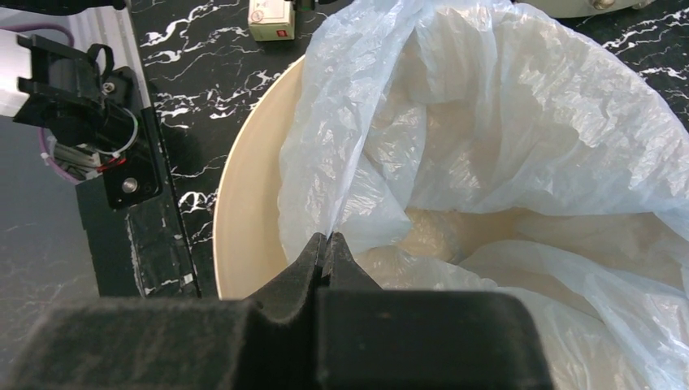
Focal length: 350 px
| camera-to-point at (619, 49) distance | 0.43 metres |
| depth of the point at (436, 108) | 0.22 metres |
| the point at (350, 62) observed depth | 0.17 metres |
